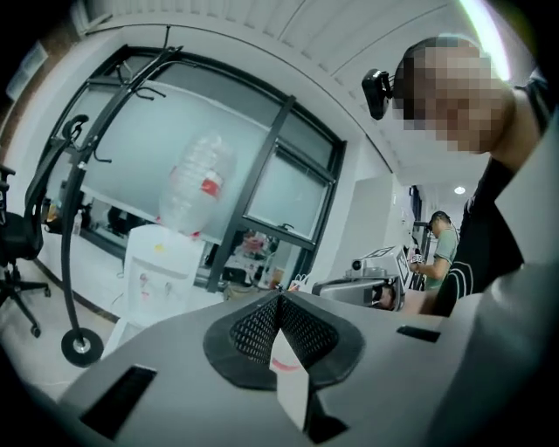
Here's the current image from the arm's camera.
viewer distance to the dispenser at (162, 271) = 39.6 cm
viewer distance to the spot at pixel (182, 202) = 46.2 cm
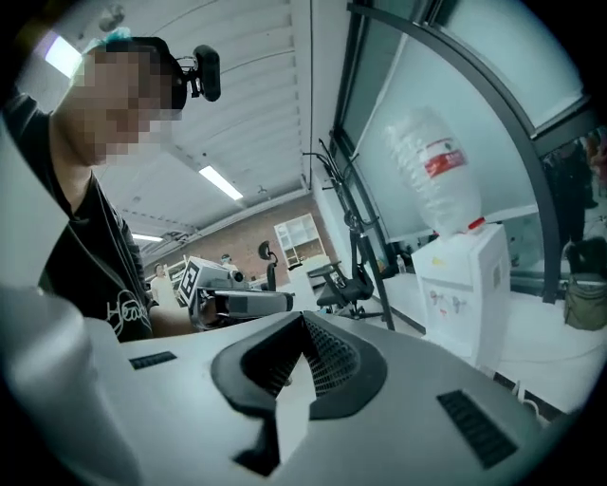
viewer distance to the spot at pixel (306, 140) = 225.2 cm
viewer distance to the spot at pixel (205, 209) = 307.8 cm
